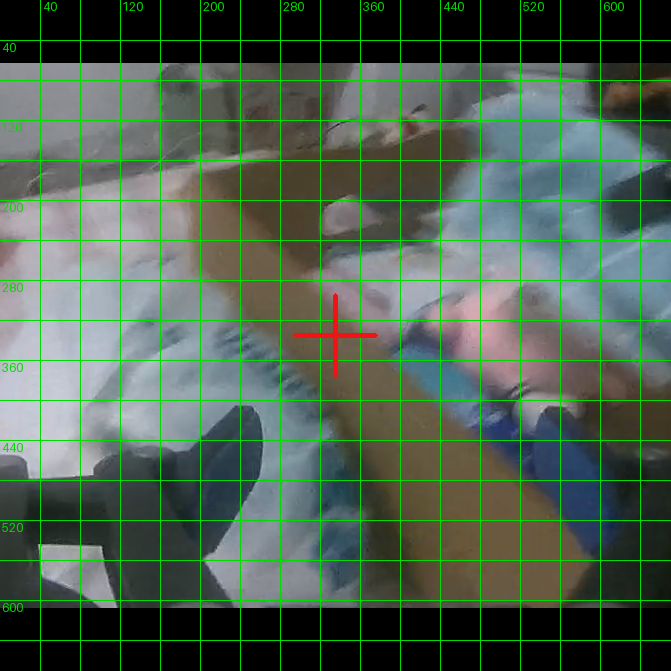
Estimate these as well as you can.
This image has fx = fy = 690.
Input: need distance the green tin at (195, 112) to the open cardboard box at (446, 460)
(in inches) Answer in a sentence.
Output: The 3D distance between the green tin at (195, 112) and the open cardboard box at (446, 460) comes to 66 inches.
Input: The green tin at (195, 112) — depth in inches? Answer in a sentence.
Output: The estimated depth of the green tin at (195, 112) from the camera is 69 inches.
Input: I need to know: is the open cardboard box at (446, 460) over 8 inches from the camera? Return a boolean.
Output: True
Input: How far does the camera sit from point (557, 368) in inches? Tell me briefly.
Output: The range from the camera to point (557, 368) is 15 inches.
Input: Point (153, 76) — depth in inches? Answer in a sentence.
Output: Seen from the camera, point (153, 76) lies at a depth of 75 inches.
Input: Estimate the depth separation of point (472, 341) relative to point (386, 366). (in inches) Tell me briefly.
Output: Relative to point (386, 366), point (472, 341) is further back by 4 inches.
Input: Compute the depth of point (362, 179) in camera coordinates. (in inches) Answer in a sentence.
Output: In this image, the depth of point (362, 179) is roughly 20 inches.
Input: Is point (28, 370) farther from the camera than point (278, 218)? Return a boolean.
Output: False
